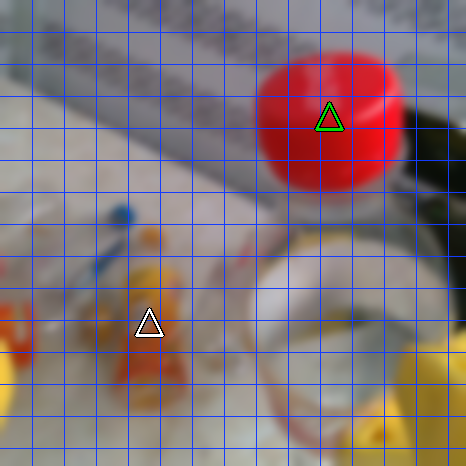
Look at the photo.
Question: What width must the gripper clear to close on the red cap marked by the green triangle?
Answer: ~30 millimetres

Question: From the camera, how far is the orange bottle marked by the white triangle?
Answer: ~412 millimetres

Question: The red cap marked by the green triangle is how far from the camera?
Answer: ~88 millimetres

